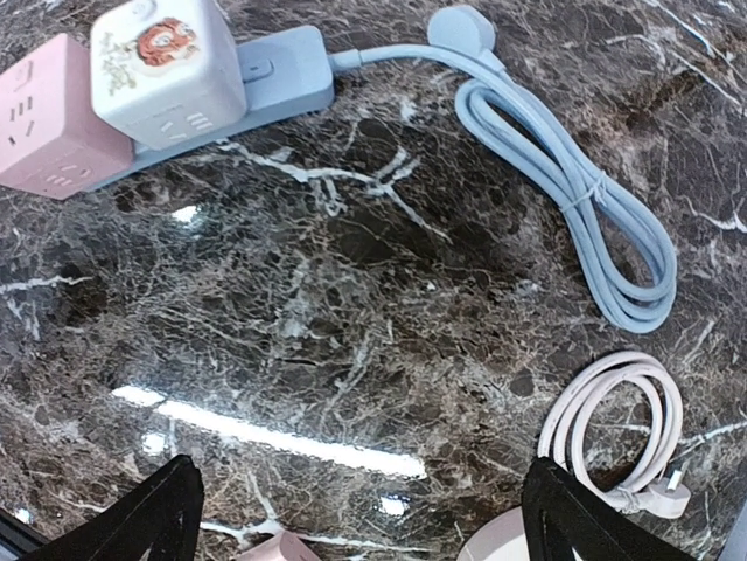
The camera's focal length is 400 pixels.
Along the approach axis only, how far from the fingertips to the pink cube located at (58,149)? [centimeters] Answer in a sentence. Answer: For the fingertips to be even with the pink cube located at (58,149), the arm must advance 9.0 centimetres.
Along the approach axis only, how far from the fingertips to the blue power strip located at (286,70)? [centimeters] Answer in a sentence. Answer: For the fingertips to be even with the blue power strip located at (286,70), the arm must advance 15.0 centimetres.
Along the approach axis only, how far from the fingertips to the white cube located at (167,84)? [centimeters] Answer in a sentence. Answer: For the fingertips to be even with the white cube located at (167,84), the arm must advance 8.5 centimetres.
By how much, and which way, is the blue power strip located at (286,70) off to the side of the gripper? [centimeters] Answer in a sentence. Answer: The left/right gap between the gripper fingers and the blue power strip located at (286,70) measures 4.0 centimetres to the left.
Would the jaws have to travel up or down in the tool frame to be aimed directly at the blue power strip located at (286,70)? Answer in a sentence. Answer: In the end effector's frame, pointing straight at the blue power strip located at (286,70) requires the gripper to move up.
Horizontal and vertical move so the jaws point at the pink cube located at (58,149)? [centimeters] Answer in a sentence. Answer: Before approaching the pink cube located at (58,149), the arm must first move 14.0 centimetres to the left and 8.2 centimetres up.
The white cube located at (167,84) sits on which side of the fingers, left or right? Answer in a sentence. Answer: Measured against the claw, the white cube located at (167,84) lies left.
